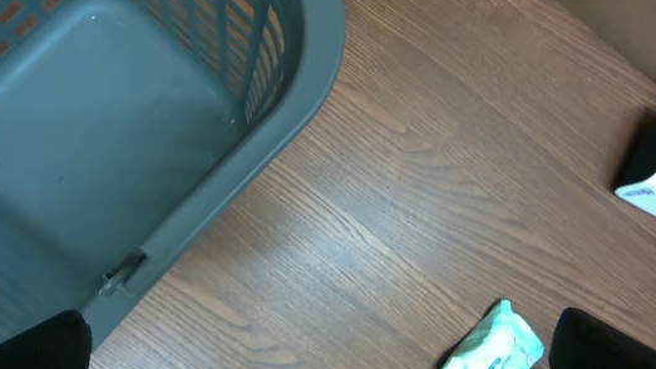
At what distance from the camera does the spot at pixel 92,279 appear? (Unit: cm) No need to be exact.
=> Around 41 centimetres.
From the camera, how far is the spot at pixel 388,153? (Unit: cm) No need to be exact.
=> Around 48 centimetres.
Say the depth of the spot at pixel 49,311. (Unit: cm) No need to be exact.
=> Around 40 centimetres.
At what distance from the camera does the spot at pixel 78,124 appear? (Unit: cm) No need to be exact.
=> Around 42 centimetres.
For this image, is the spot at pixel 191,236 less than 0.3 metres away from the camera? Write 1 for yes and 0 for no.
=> 1
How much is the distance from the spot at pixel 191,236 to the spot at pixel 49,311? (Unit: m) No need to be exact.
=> Around 0.34 metres.
